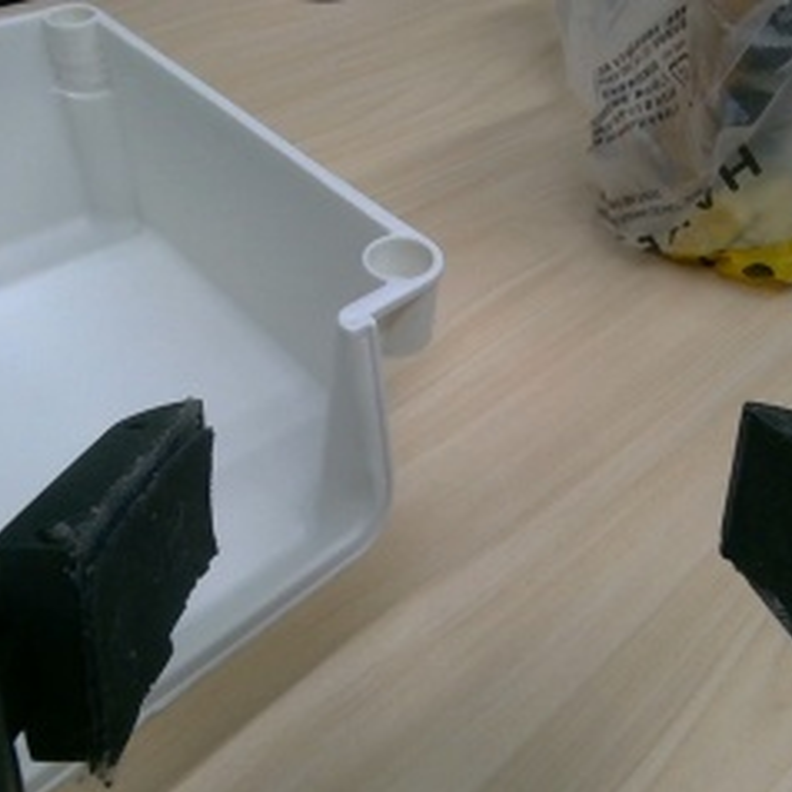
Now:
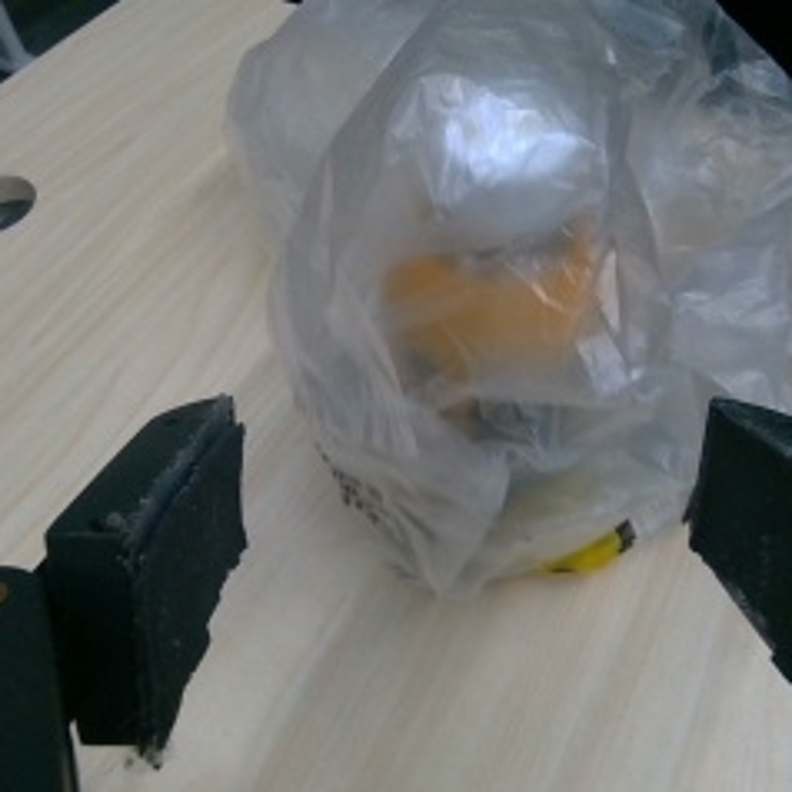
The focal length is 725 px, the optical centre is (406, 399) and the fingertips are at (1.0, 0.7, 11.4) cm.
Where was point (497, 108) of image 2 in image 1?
out of view
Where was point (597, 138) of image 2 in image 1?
out of view
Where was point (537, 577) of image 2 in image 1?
[731, 274]
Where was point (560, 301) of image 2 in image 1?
out of view
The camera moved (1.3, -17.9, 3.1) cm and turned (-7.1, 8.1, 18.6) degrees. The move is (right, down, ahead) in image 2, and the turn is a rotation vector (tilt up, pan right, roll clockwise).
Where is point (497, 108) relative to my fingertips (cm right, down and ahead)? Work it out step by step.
In image 1: out of view, so can't triangulate
Depth ≈ 15.2 cm
Right of the camera = (x - centre x) · depth / focal length = (497 - 406) · 15.2 / 725 = 1.9 cm
Down from the camera = (y - centre y) · depth / focal length = (108 - 399) · 15.2 / 725 = -6.1 cm
From the fingertips = (right, down, depth) - fingertips = (1.9, -6.1, 15.2) - (1.0, 0.7, 11.4) = (0.9, -6.8, 3.8) cm
Would closing now pinch that exact spot? no
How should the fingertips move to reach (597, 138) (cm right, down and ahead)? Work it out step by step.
In image 1: out of view, so can't triangulate
Depth ≈ 15.5 cm
Right of the camera = (x - centre x) · depth / focal length = (597 - 406) · 15.5 / 725 = 4.1 cm
Down from the camera = (y - centre y) · depth / focal length = (138 - 399) · 15.5 / 725 = -5.6 cm
From the fingertips = (right, down, depth) - fingertips = (4.1, -5.6, 15.5) - (1.0, 0.7, 11.4) = (3.1, -6.3, 4.1) cm
Would closing now pinch that exact spot? no
